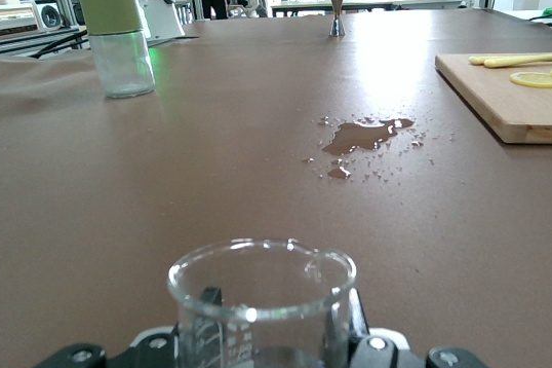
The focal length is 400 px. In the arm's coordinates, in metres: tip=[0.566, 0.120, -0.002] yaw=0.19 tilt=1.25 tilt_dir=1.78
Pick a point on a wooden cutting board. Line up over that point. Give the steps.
Wooden cutting board: pixel (525, 115)
Going straight down, the gripper lands at: (282, 324)
Gap right in the picture ~ 0.201 m
Gap up in the picture ~ 0.197 m
Picture right, in the arm's axes = (cos(yaw), sin(yaw)) = (cos(0.19), sin(0.19)) = (0.982, 0.189)
Picture up, in the arm's axes = (-sin(yaw), cos(yaw)) = (-0.189, 0.982)
Move = gap right * picture right + gap up * picture up = 0.201 * (0.982, 0.189) + 0.197 * (-0.189, 0.982) = (0.160, 0.231) m
Target = tip + move = (0.566, 0.120) + (0.160, 0.231) = (0.726, 0.351) m
Length of the move = sqrt(0.160**2 + 0.231**2) = 0.281 m
Lined up to begin with (within 0.02 m)? 0.281 >= 0.02, so no
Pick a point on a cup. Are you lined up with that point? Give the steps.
Cup: pixel (243, 296)
Going straight down, the gripper lands at: (282, 324)
Gap right in the picture ~ -0.019 m
Gap up in the picture ~ 0.019 m
Picture right, in the arm's axes = (cos(yaw), sin(yaw)) = (cos(0.19), sin(0.19)) = (0.982, 0.189)
Picture up, in the arm's axes = (-sin(yaw), cos(yaw)) = (-0.189, 0.982)
Move = gap right * picture right + gap up * picture up = -0.019 * (0.982, 0.189) + 0.019 * (-0.189, 0.982) = (-0.022, 0.015) m
Target = tip + move = (0.566, 0.120) + (-0.022, 0.015) = (0.544, 0.135) m
Length of the move = sqrt((-0.022)**2 + 0.015**2) = 0.027 m
Lined up (within 0.02 m)? 0.027 >= 0.02, so no
